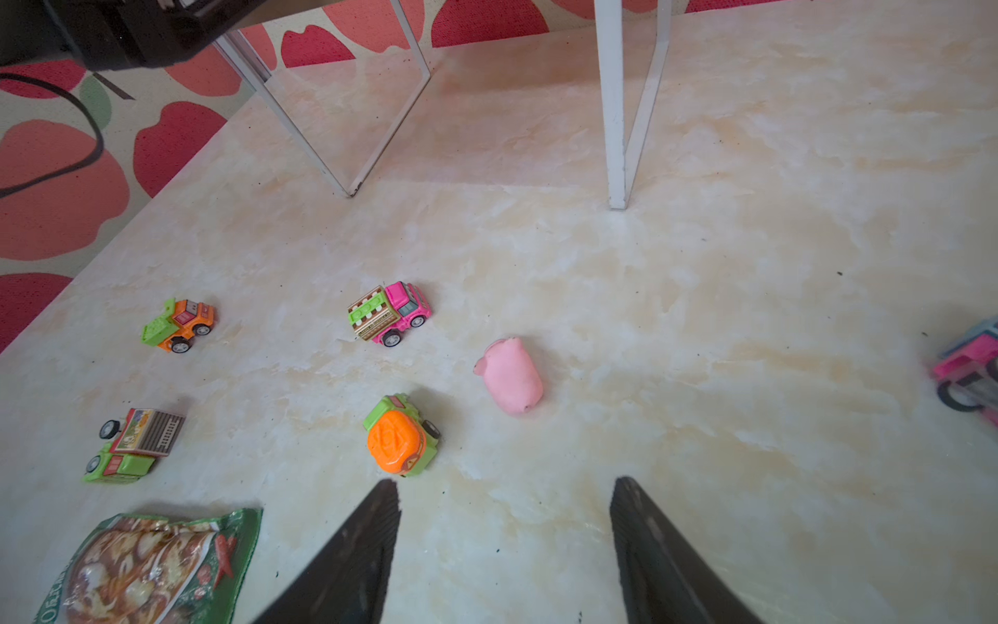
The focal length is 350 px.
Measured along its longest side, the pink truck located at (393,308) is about 5.2 cm.
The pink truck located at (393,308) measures 3.5 cm across.
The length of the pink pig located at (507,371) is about 4.2 cm.
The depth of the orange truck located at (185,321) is 32.1 cm.
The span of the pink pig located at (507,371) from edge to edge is 2.9 cm.
